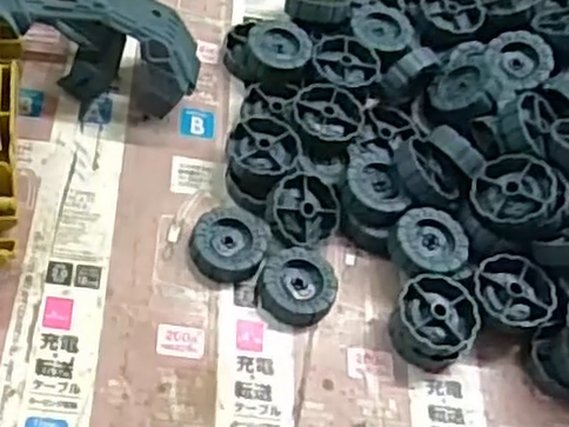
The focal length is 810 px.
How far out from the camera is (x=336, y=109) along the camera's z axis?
46.9cm

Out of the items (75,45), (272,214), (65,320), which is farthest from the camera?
(75,45)

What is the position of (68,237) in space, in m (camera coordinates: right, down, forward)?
(-0.112, 0.012, 0.410)

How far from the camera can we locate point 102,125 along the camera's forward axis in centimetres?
45.1

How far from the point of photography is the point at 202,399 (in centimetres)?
38.3

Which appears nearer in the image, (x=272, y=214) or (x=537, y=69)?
(x=272, y=214)

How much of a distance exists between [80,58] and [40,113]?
0.154ft

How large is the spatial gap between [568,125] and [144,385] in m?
0.265

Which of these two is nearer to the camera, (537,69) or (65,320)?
(65,320)

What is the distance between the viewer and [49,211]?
1.363 ft

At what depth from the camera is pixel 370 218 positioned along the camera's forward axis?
1.470ft

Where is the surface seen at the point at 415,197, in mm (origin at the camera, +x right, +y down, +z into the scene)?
(67, -8, 446)

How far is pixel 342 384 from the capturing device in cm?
40.6

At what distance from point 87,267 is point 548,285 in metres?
0.233

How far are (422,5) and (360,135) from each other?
0.109m

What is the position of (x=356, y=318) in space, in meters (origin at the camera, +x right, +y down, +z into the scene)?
(0.035, 0.054, 0.428)

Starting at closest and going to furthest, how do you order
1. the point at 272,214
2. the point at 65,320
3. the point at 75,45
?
the point at 65,320
the point at 272,214
the point at 75,45

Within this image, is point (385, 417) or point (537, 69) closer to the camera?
point (385, 417)

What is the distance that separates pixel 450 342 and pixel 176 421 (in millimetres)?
138

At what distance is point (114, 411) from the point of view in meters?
0.369

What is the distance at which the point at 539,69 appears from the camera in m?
0.502

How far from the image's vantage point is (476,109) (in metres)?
0.472
